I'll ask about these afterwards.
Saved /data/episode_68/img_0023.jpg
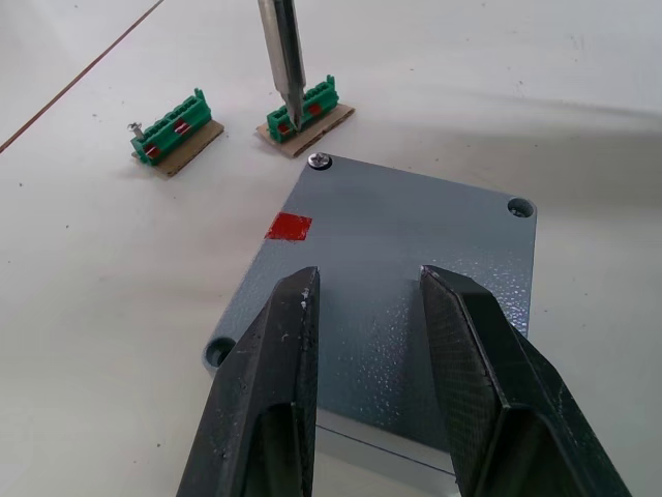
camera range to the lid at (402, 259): 107 mm
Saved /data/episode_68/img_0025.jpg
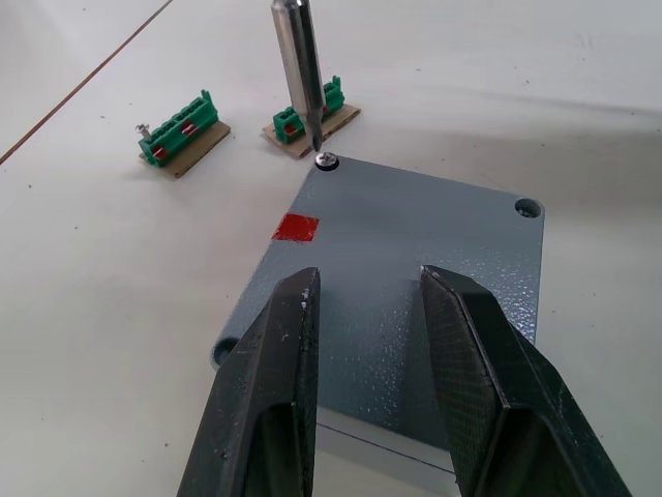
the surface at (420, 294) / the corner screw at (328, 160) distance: 55 mm
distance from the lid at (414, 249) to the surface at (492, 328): 42 mm
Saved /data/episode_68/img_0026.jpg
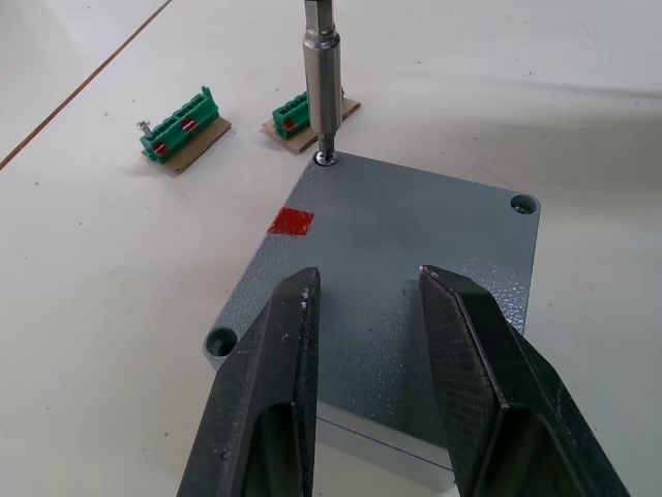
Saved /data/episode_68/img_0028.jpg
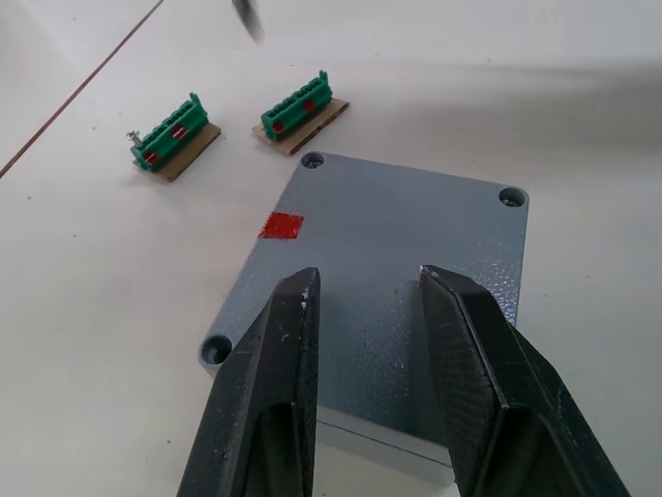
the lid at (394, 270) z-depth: 107 mm
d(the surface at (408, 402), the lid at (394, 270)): 34 mm
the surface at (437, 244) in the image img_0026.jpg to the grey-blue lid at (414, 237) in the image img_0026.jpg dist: 7 mm
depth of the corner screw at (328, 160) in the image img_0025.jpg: 131 mm
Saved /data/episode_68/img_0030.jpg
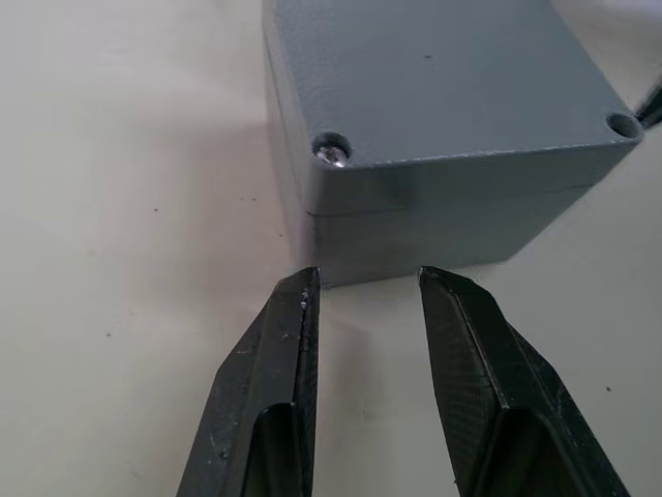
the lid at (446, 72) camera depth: 94 mm
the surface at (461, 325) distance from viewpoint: 71 mm
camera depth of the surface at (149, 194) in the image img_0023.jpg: 207 mm
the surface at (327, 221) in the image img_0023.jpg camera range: 118 mm
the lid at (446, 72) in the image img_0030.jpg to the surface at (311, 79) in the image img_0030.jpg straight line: 32 mm
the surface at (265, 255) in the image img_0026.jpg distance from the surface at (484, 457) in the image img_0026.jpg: 72 mm
